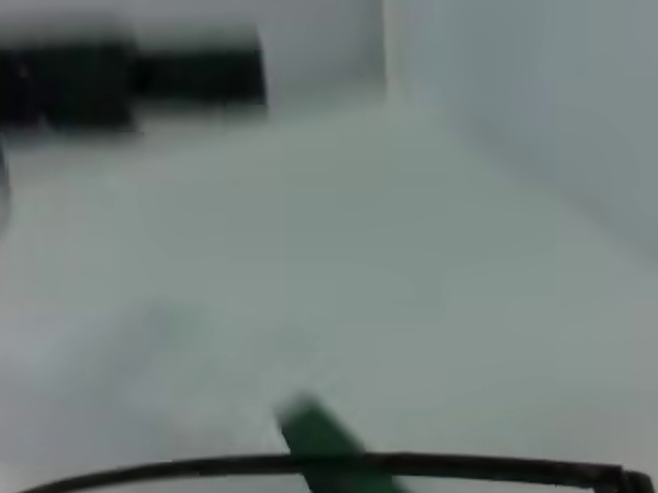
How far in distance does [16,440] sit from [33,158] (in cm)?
28.3

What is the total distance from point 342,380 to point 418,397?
0.038m

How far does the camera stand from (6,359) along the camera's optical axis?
52.1 centimetres

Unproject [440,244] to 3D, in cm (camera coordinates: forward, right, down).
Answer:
(59.4, 6.4, -0.1)

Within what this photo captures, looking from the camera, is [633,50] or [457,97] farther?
[457,97]

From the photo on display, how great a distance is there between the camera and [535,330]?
0.524 metres

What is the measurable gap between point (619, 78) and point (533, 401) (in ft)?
0.669

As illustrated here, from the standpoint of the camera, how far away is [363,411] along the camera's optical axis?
47.6 centimetres

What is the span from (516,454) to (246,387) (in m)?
0.130

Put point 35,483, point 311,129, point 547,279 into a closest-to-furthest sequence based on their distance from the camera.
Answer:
1. point 35,483
2. point 547,279
3. point 311,129

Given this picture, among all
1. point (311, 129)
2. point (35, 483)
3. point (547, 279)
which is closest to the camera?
point (35, 483)

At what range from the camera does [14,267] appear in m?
0.591

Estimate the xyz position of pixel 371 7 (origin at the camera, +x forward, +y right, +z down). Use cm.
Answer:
(80.7, 3.3, -18.4)

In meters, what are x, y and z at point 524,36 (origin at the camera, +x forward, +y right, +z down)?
(0.653, 0.122, -0.131)

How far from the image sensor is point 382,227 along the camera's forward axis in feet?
2.003

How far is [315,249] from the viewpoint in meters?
0.593

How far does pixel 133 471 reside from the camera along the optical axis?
44.8 centimetres

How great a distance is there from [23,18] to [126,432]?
14.03 inches

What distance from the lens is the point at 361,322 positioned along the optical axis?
0.534 m

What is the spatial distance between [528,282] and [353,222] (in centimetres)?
11.5

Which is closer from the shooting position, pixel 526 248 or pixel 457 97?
pixel 526 248

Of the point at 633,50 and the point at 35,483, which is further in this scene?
the point at 633,50

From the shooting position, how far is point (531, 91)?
663mm
